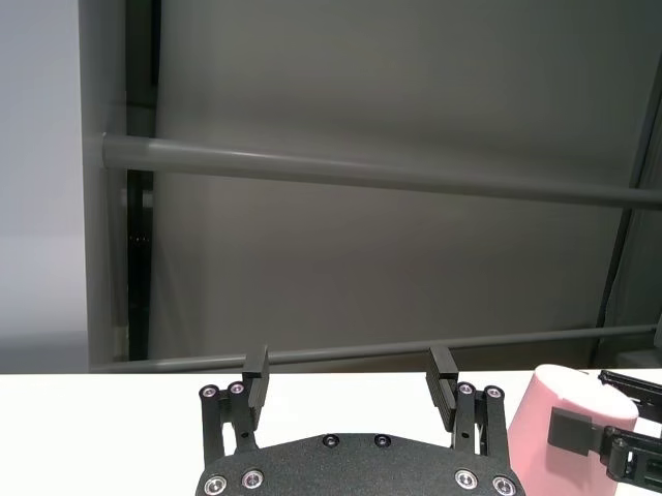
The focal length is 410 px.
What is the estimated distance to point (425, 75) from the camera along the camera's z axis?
88.1 centimetres

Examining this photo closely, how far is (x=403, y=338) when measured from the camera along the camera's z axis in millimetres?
1032

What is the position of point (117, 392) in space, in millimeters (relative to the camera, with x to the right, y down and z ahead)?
(-205, 141, 392)

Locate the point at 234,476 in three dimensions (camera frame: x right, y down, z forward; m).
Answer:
(-0.021, 0.052, 0.092)

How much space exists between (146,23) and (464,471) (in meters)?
0.90

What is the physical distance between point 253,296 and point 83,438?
0.56m

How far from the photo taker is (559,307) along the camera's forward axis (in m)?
1.17

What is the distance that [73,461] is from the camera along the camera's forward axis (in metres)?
0.30

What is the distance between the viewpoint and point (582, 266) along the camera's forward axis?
1149 millimetres

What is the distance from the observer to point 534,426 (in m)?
0.22

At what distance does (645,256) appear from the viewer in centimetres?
117.1

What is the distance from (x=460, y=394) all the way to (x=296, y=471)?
6.7cm

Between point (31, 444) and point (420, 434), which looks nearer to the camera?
point (31, 444)

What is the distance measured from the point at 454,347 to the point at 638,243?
2.325ft

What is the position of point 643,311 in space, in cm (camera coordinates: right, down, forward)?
(96.6, 19.6, 122.5)

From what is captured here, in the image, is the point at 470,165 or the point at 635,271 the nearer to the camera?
the point at 470,165

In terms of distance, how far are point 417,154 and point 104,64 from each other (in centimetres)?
63.4

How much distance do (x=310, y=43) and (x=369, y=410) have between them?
0.69 metres

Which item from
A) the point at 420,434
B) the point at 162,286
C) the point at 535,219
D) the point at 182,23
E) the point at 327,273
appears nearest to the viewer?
the point at 420,434

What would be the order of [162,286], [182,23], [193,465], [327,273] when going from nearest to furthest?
1. [193,465]
2. [182,23]
3. [162,286]
4. [327,273]

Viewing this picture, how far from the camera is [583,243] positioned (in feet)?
3.71

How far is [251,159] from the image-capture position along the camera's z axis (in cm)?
61.6

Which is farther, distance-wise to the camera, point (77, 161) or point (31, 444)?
point (77, 161)
